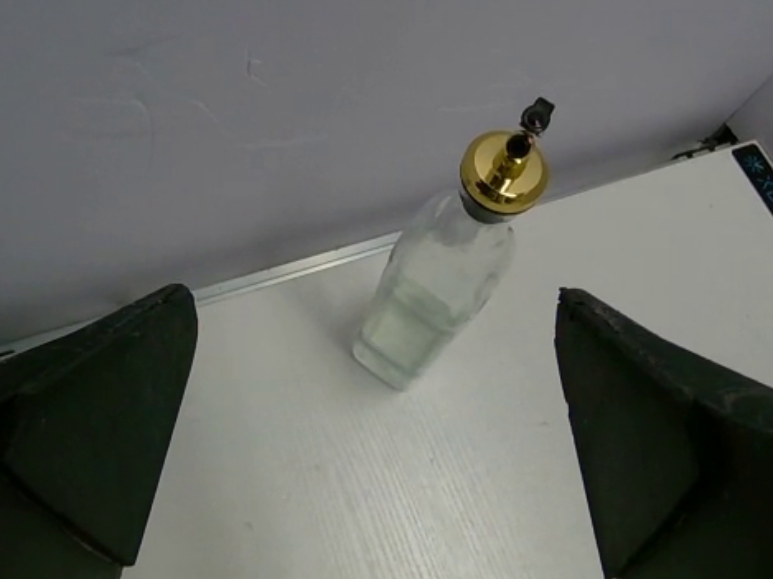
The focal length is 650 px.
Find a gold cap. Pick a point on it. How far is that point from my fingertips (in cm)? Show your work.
Where the fingertips would meet: at (372, 300), depth ≈ 14.9 cm
Gold cap: at (501, 167), depth ≈ 24.8 cm
Forward = object depth − fingertip depth = 24.8 − 14.9 = 9.9 cm
Right of the fingertips ≈ 4.6 cm
Down from the fingertips ≈ -4.0 cm
Distance = √(forward² + right² + down²) = √(9.9² + 4.6² + (-4.0)²) = 11.6 cm
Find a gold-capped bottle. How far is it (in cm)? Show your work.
Location: (450, 258)
Edge pixels: (421, 211), (507, 269)
Size in pixels = √((507 − 421)² + (269 − 211)²) = 104 px
Physical size ≈ 5.2 cm
Depth = focal length × physical size ÷ size in pixels = 650 × 5.2 ÷ 104 = 32.5 cm
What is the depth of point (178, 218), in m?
0.423
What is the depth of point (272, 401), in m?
0.455
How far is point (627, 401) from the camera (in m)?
0.101
